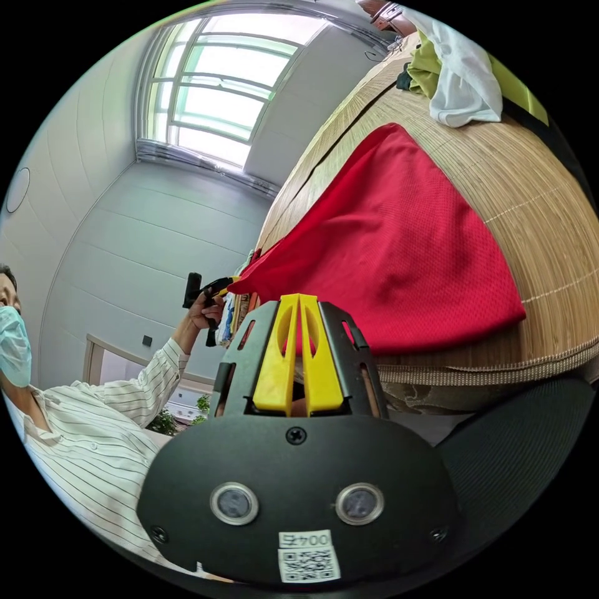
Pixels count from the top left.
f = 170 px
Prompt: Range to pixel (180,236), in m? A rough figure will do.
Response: 2.0m

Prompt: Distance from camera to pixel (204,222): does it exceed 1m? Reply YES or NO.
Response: YES

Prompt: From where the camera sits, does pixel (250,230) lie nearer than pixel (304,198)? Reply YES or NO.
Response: NO

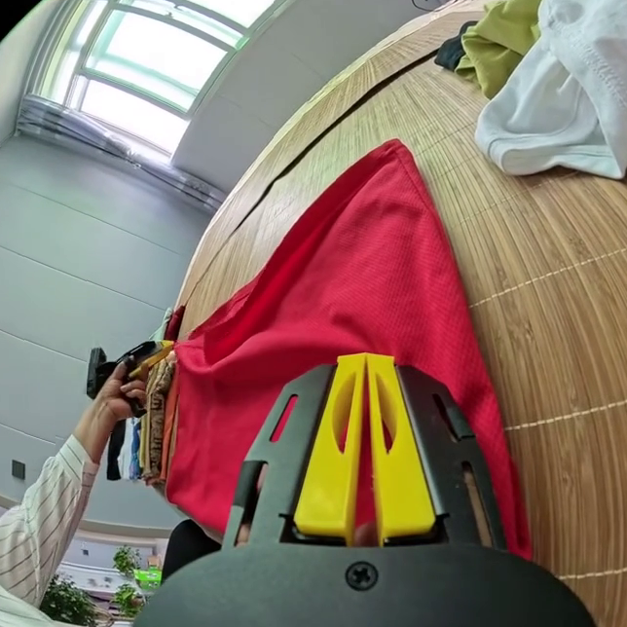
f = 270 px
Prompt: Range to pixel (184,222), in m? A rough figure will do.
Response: 2.7m

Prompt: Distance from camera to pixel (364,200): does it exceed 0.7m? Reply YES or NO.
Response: NO

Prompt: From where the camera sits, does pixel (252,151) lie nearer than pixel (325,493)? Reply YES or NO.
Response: NO

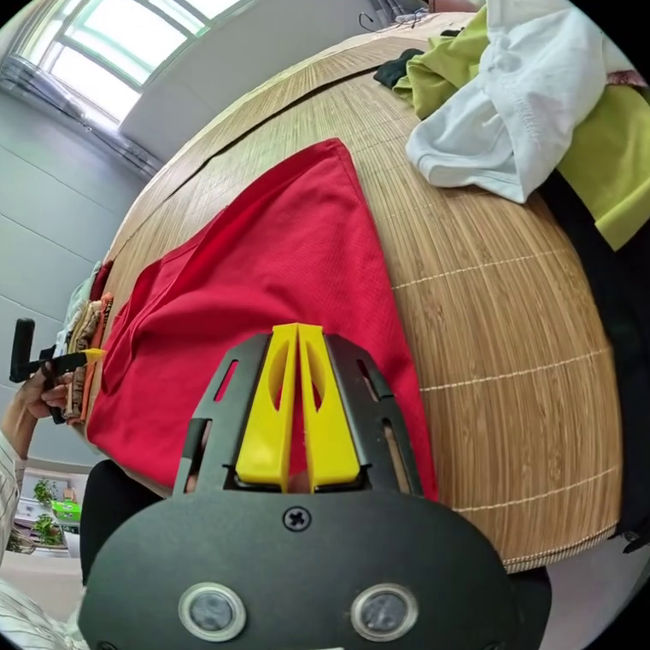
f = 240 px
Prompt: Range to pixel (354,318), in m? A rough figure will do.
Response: 0.2m

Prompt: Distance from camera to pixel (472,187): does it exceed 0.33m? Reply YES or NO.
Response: NO

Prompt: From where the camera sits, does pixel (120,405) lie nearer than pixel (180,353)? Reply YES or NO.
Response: NO

